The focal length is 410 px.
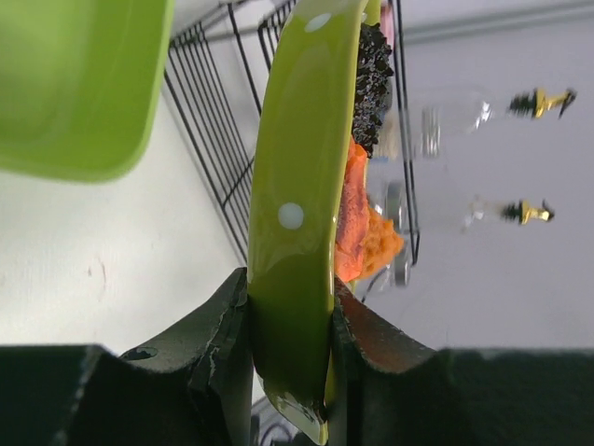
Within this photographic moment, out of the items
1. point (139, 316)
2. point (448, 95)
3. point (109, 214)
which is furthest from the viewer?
point (448, 95)

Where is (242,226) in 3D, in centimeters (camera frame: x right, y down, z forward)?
(-8.3, 0.5, 62.6)

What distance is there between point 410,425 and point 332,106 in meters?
0.07

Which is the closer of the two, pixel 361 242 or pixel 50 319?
pixel 361 242

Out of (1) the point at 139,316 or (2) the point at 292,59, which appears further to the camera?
(1) the point at 139,316

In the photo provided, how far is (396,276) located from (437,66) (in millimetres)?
464

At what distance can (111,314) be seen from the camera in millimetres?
394

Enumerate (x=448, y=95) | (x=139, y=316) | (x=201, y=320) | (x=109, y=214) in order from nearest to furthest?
(x=201, y=320), (x=109, y=214), (x=139, y=316), (x=448, y=95)

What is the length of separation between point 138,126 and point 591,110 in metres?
0.73

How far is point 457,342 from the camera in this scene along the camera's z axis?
757mm

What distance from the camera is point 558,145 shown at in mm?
705

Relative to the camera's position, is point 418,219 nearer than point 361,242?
No

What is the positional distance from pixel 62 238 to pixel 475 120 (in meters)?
0.46

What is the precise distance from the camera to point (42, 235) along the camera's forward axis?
328 mm

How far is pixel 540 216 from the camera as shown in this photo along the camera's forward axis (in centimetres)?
54.9

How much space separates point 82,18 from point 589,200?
0.77 m

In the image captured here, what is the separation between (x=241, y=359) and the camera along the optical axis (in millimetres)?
92

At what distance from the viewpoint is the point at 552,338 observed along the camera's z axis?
2.291ft

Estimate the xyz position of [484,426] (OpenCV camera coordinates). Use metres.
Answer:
(0.014, 0.015, 0.030)

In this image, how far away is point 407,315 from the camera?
0.79 m

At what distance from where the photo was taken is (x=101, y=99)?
0.35m

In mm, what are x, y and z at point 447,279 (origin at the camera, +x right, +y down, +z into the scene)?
(283, 106, 764)

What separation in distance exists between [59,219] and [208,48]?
0.31m
